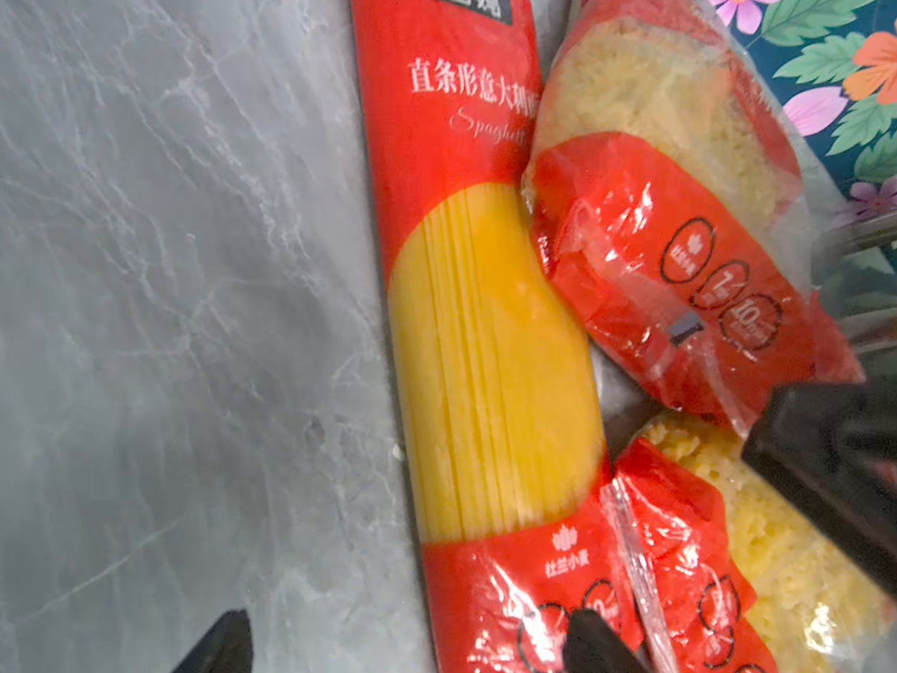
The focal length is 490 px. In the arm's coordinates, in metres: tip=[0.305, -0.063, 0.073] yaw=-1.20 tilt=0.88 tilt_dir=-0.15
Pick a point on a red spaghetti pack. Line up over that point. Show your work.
Red spaghetti pack: at (485, 369)
Going straight down, the gripper lands at: (300, 594)
Gap right in the picture: about 0.048 m
Gap up in the picture: about 0.064 m
Picture right, in the arm's axes = (cos(yaw), sin(yaw)) = (cos(-1.20), sin(-1.20)) = (0.362, -0.932)
Picture up, in the arm's axes = (-sin(yaw), cos(yaw)) = (0.932, 0.362)
Move = gap right * picture right + gap up * picture up = 0.048 * (0.362, -0.932) + 0.064 * (0.932, 0.362) = (0.077, -0.022) m
Target = tip + move = (0.305, -0.063) + (0.077, -0.022) = (0.382, -0.085) m
Distance to move = sqrt(0.077^2 + (-0.022)^2) = 0.080 m
Lined up before the move (within 0.02 m)? 0.080 >= 0.02, so no
